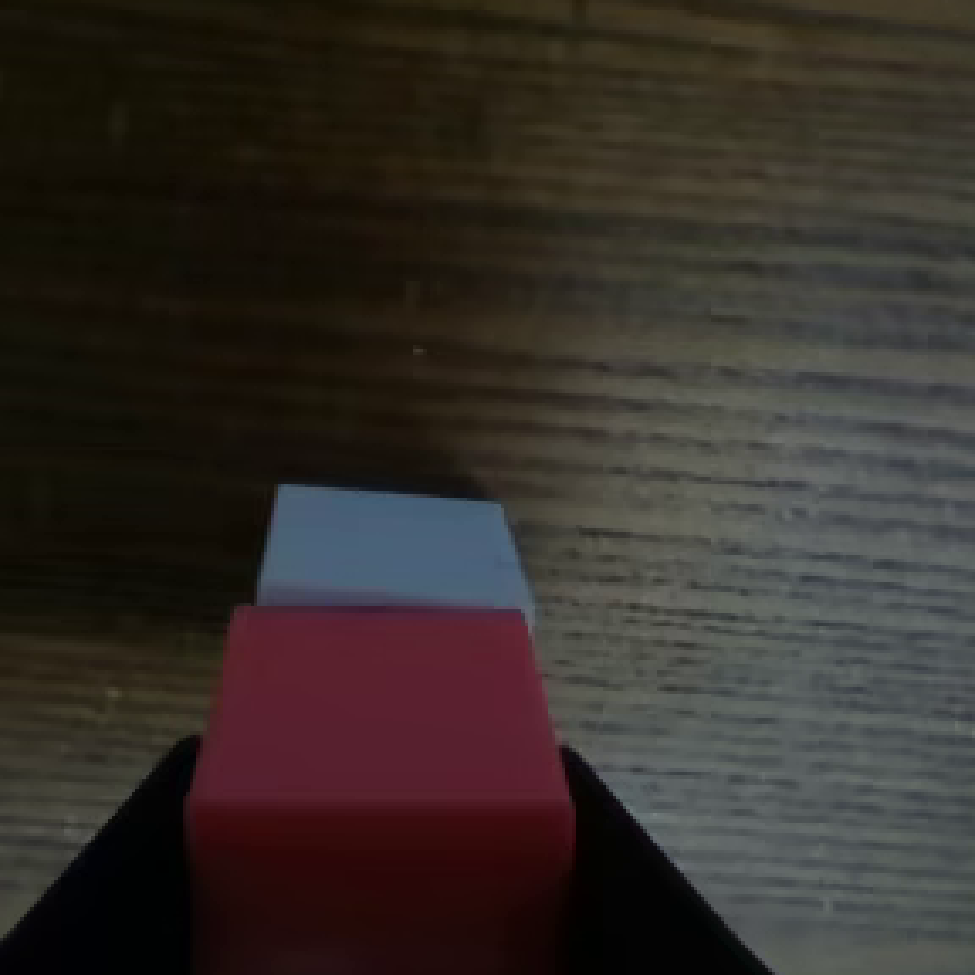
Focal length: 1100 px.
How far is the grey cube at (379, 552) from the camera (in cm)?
11.4
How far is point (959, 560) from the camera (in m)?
0.129
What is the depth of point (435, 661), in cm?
9.1
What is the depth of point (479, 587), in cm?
10.7
